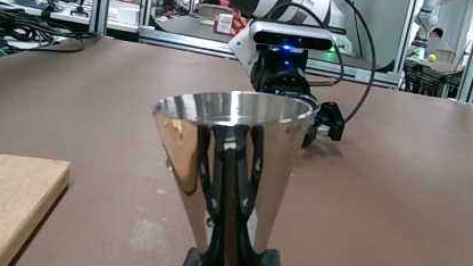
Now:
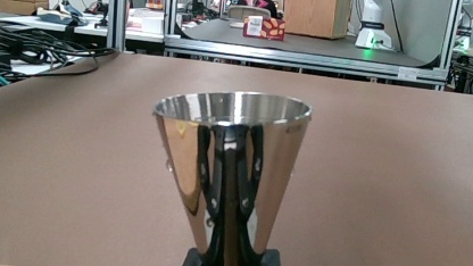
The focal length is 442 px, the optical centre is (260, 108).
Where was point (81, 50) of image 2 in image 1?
[66, 32]
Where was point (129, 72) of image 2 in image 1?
[111, 54]
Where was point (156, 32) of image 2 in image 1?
[130, 23]
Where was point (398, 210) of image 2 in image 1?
[341, 162]
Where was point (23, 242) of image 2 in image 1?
[61, 158]
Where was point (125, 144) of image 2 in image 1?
[122, 106]
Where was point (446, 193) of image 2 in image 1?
[380, 156]
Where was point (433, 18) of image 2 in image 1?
[390, 27]
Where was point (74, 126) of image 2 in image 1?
[76, 90]
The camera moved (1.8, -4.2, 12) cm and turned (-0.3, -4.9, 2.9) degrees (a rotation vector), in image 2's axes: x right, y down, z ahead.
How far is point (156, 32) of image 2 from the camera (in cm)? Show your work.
Match in image 1: (130, 23)
Lens distortion: small
With the camera's turn undone = (130, 23) rotated by (0.3, 4.9, -2.9) degrees = (166, 28)
Shift in x = 166 - 156 = 10 px
Pixels from centre = 166 - 260 = -94 px
Depth = (focal length × move right - pixels from centre × move ahead) / shift = (442 × 1.8 - (-94) × 12) / 10 = (795.6 - (-1128)) / 10 = 1923.6 / 10 = 192.4 cm
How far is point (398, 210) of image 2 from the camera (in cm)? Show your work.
Match in image 1: (341, 162)
Lens distortion: small
With the camera's turn undone = (341, 162) rotated by (0.3, 4.9, -2.9) degrees = (383, 155)
Shift in y = 155 - 210 = -55 px
Pixels from centre = 155 - 108 = 47 px
Depth = (focal length × move down - pixels from centre × move ahead) / shift = (442 × (-4.2) - 47 × 12) / (-55) = (-1856.4 - 564) / (-55) = -2420.4 / (-55) = 44.0 cm
